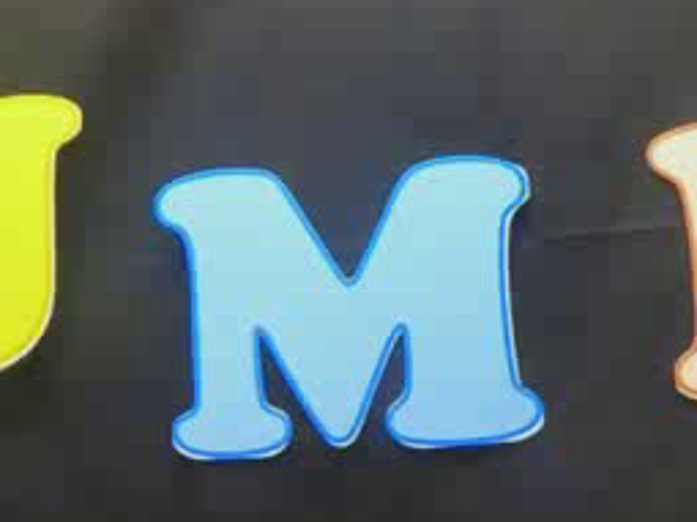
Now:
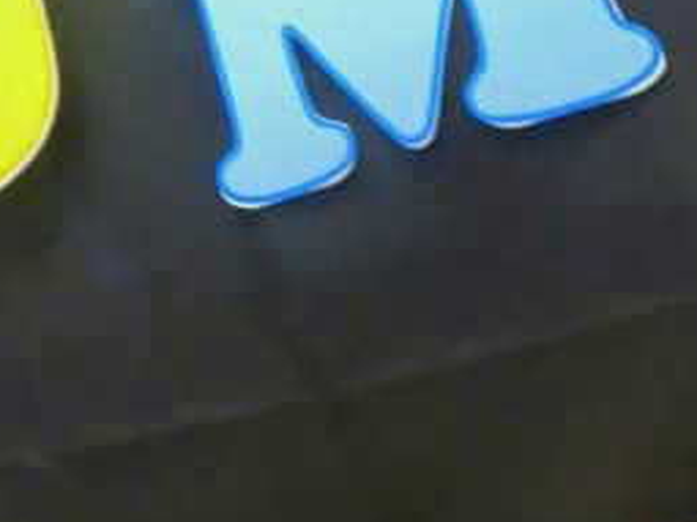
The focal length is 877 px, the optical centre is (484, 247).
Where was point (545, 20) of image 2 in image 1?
[461, 375]
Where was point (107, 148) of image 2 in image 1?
[74, 363]
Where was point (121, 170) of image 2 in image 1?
[81, 385]
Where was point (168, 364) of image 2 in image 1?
out of view
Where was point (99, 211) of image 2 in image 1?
[61, 423]
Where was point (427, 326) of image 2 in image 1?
out of view
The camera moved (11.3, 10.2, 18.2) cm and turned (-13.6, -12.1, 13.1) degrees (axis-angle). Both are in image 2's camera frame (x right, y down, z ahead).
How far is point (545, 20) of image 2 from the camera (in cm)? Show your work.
In image 1: (461, 375)
Lens distortion: too large to triangulate
Estimated depth ≈ 61.8 cm
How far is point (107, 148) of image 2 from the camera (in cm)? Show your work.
In image 1: (74, 363)
Lens distortion: too large to triangulate
Estimated depth ≈ 66.1 cm
